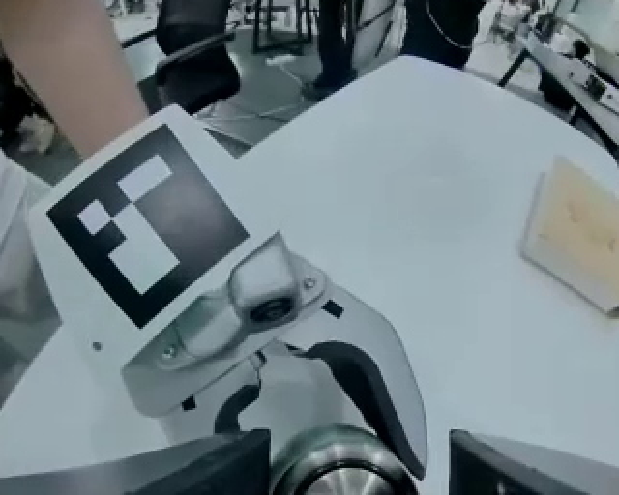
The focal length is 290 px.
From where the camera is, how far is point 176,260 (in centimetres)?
11.4

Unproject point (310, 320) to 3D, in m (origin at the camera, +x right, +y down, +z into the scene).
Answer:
(0.000, 0.035, 0.138)

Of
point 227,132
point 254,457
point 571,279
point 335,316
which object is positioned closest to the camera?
point 254,457

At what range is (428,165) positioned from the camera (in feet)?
1.268

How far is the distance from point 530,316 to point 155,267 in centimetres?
32.9

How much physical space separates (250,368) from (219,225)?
0.218ft

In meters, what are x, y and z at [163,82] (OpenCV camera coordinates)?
(-0.494, -0.561, 0.910)

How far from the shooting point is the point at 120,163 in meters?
0.114

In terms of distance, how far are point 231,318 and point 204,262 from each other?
0.090 ft

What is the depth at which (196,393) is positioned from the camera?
0.403ft

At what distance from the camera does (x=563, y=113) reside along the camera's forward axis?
7.065 ft

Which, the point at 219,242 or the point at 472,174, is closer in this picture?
the point at 219,242

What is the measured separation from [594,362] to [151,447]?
0.438m

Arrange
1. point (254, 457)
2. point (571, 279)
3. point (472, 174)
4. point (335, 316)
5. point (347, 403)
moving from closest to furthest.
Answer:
point (254, 457) < point (335, 316) < point (347, 403) < point (571, 279) < point (472, 174)

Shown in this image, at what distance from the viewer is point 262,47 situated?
242.1 cm

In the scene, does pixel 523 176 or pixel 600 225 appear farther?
pixel 523 176

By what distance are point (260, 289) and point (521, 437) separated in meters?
0.256

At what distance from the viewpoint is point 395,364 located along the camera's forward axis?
132 millimetres

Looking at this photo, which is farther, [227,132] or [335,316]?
[227,132]

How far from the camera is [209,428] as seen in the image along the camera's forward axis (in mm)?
119

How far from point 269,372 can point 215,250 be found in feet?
0.493

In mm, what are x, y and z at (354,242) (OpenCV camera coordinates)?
(47, -6, 304)

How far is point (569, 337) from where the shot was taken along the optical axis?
0.758 ft
